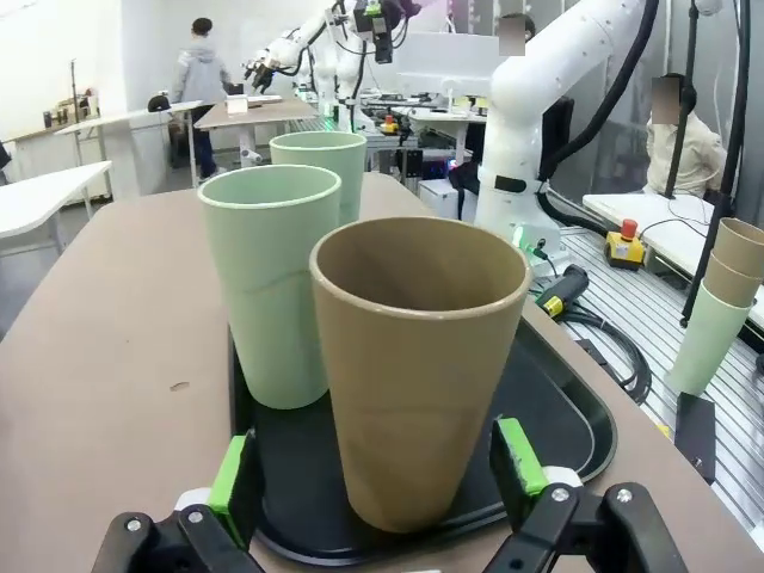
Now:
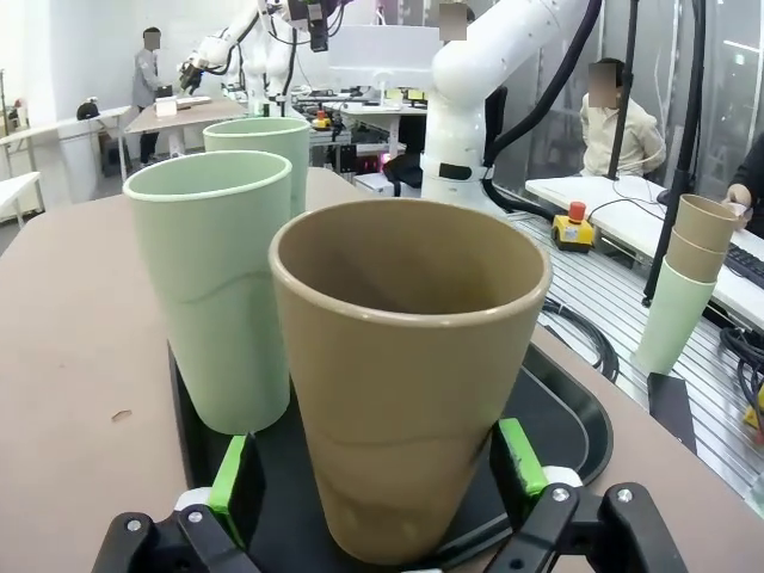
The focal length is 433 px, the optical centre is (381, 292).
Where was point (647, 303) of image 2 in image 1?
[684, 324]
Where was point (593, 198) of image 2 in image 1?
[646, 216]
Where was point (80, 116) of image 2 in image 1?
[151, 108]
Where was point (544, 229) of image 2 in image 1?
[598, 245]
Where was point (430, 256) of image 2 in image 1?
[445, 266]
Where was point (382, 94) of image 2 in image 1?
[450, 102]
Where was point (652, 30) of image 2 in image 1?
[716, 46]
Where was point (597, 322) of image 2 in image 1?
[636, 339]
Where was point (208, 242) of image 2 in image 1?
[266, 244]
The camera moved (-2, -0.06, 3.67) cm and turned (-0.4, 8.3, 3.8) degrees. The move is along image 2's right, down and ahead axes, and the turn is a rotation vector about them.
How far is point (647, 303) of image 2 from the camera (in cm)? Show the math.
In image 1: (684, 324)
Lens distortion: too large to triangulate
Depth: about 55.5 cm
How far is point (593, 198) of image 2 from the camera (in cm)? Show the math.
In image 1: (646, 216)
Lens distortion: too large to triangulate
Depth: about 99.1 cm
